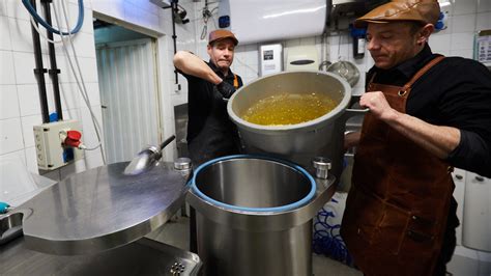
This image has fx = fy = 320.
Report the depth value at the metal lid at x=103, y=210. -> The depth is 85.7 cm.
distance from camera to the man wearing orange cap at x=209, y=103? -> Approximately 188.8 cm.
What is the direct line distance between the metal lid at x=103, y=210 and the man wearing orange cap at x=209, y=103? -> Approximately 112.0 cm.
